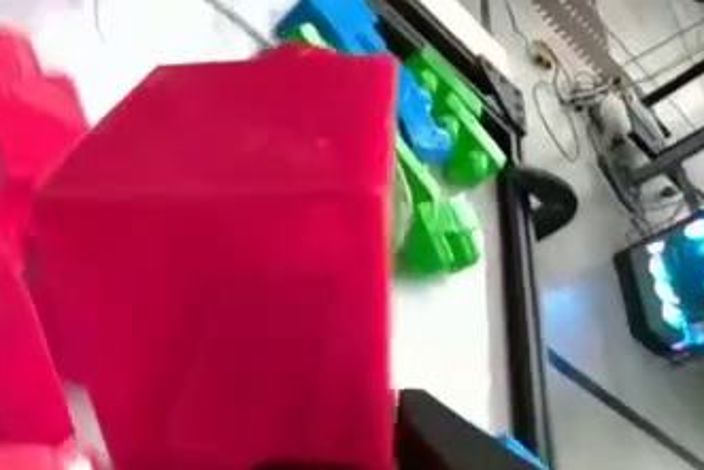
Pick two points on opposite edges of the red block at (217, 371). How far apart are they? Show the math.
Real size ≈ 3.4 cm
Endpoints: (81, 371), (387, 373)
Size in pixels = √((387 - 81)² + (373 - 371)²) = 306 px
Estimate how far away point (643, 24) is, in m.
4.325
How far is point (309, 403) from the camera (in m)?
0.075
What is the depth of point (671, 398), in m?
3.002
